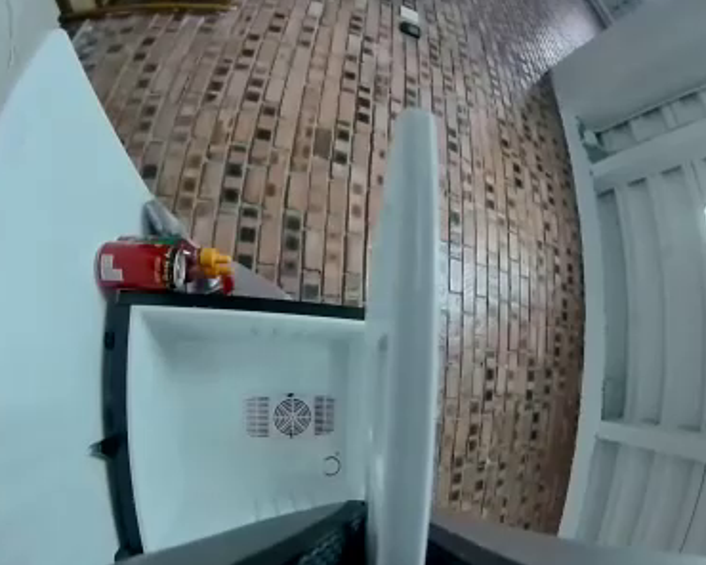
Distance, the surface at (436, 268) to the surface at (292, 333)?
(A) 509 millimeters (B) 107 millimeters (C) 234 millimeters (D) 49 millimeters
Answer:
(A)
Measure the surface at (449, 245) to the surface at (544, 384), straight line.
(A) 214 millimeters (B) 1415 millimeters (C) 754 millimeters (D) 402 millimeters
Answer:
(C)
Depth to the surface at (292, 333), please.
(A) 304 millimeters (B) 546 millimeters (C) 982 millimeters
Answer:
(B)
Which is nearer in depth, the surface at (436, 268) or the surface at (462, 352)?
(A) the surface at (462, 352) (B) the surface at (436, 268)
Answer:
(B)
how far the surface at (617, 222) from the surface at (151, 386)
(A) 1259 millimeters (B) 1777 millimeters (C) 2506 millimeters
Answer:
(C)
